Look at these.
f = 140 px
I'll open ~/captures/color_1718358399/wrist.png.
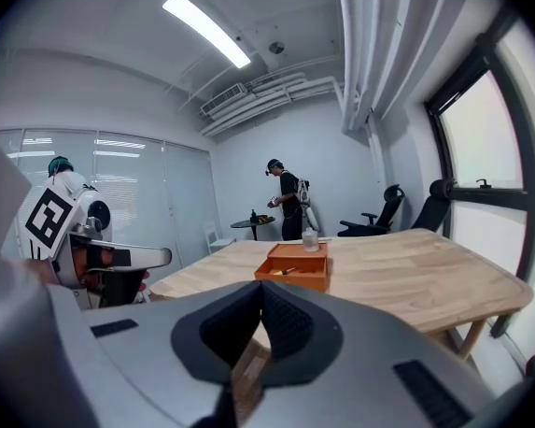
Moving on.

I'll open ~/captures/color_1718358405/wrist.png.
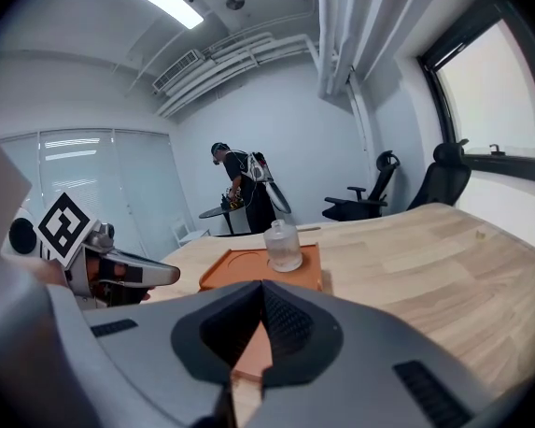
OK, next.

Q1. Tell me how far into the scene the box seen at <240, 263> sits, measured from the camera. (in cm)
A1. 32

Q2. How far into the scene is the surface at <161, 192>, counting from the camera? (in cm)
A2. 202

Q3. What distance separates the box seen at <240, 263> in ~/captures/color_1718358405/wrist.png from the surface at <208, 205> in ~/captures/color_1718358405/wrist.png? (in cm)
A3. 239

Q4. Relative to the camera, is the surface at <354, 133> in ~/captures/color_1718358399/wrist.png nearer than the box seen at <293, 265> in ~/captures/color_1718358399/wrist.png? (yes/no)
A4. No

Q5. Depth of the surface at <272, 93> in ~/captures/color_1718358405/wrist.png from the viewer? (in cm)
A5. 174

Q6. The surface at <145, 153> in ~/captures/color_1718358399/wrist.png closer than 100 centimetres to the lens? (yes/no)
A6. No

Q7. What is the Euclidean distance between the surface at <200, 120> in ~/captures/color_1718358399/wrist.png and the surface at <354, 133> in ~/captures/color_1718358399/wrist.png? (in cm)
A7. 310

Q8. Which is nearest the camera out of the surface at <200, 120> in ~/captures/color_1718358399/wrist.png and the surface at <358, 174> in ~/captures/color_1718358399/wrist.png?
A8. surface at <358, 174> in ~/captures/color_1718358399/wrist.png

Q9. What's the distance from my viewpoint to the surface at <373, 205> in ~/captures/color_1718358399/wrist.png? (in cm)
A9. 192

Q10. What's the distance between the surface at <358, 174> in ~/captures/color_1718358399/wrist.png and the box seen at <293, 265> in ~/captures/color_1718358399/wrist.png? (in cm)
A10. 212

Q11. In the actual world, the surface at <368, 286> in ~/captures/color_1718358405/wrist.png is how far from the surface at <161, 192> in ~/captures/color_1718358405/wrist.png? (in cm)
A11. 272

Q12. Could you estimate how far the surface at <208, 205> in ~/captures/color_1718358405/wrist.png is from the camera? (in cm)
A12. 246

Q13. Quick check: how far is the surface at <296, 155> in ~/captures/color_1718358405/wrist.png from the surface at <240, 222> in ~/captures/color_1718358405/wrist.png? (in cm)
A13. 142

